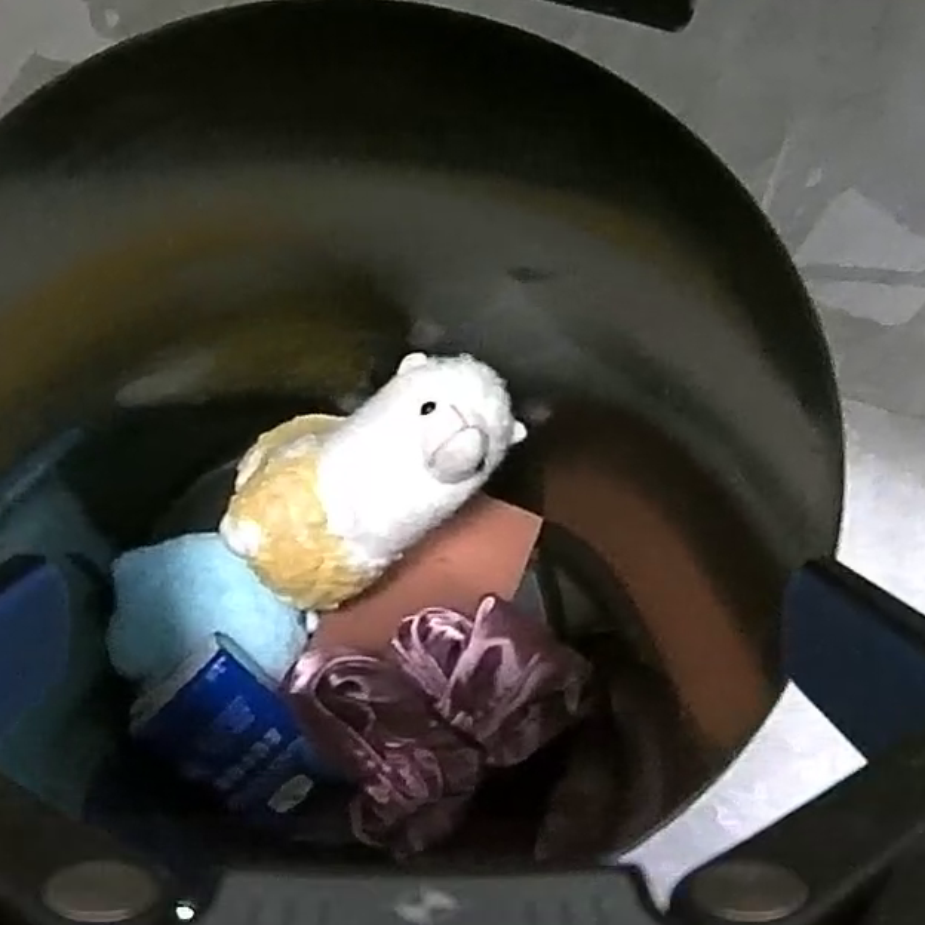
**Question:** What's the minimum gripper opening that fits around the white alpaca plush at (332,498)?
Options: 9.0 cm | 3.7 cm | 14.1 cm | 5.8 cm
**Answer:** 5.8 cm

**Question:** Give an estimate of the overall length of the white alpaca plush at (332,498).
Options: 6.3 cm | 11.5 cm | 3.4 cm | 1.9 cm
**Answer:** 11.5 cm

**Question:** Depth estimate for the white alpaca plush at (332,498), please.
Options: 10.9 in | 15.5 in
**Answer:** 15.5 in

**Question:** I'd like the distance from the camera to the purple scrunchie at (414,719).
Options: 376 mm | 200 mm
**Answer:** 376 mm

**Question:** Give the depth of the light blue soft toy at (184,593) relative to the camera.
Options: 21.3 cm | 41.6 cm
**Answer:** 41.6 cm

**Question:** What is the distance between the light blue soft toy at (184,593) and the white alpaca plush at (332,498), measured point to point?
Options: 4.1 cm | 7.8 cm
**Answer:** 7.8 cm

